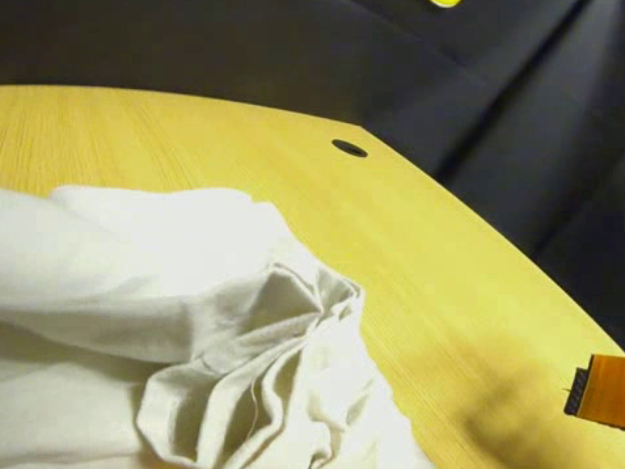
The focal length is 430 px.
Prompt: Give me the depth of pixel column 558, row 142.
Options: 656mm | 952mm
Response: 656mm

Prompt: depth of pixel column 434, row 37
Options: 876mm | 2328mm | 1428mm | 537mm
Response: 537mm

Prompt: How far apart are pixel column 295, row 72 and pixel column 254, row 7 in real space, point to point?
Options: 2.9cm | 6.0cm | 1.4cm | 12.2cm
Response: 12.2cm

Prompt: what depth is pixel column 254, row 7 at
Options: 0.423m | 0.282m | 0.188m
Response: 0.423m

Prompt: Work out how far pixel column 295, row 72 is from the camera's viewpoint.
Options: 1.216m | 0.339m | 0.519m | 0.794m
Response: 0.519m

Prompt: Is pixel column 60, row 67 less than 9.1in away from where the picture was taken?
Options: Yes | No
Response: No

